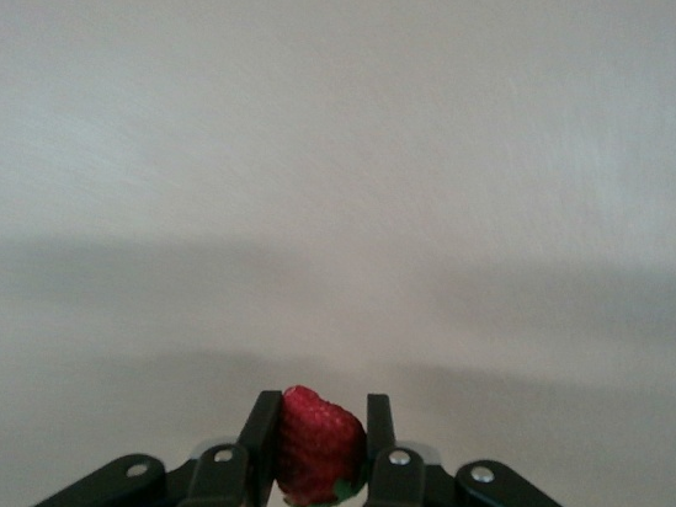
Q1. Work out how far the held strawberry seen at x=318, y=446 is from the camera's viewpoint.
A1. Roughly 13.7 centimeters.

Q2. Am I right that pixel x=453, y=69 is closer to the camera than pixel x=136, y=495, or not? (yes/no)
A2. No.

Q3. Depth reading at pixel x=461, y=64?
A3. Roughly 21.6 centimeters.

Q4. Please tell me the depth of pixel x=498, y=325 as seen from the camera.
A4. Roughly 22.4 centimeters.

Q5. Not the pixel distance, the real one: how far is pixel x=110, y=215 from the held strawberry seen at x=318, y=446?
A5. Roughly 16.4 centimeters.

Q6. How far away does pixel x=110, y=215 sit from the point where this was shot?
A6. Roughly 23.8 centimeters.

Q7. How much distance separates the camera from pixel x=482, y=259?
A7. Roughly 22.3 centimeters.

